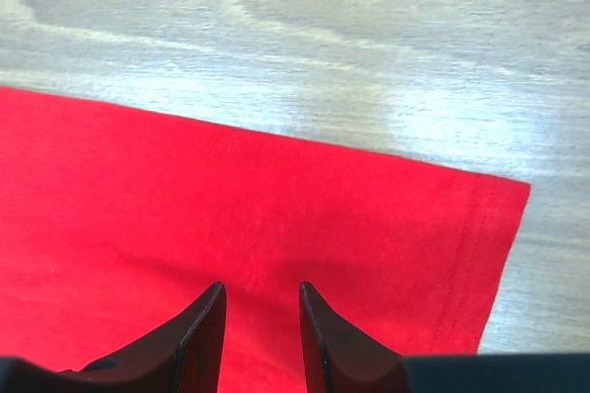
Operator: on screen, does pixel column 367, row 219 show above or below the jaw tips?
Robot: above
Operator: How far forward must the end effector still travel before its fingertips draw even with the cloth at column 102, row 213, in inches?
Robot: 2.2 inches
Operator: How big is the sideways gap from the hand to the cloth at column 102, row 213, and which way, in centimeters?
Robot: 8.2 centimeters to the left
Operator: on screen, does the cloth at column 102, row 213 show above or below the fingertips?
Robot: above
